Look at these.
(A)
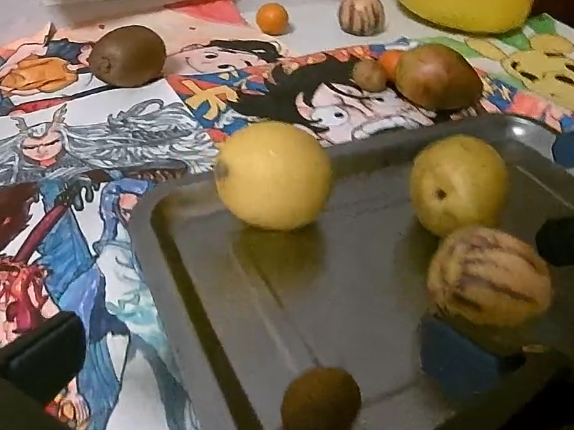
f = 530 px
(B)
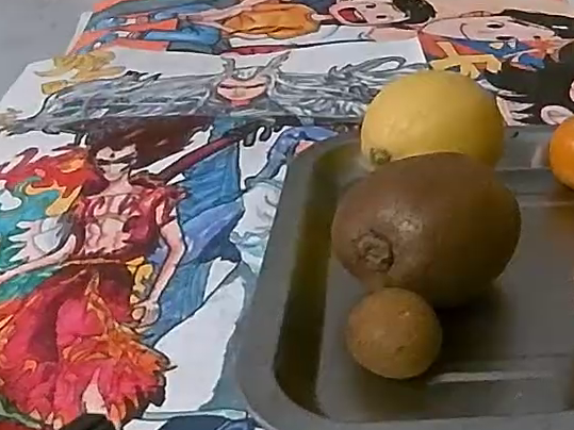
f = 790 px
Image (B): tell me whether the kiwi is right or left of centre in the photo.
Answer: right
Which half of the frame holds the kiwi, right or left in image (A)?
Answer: left
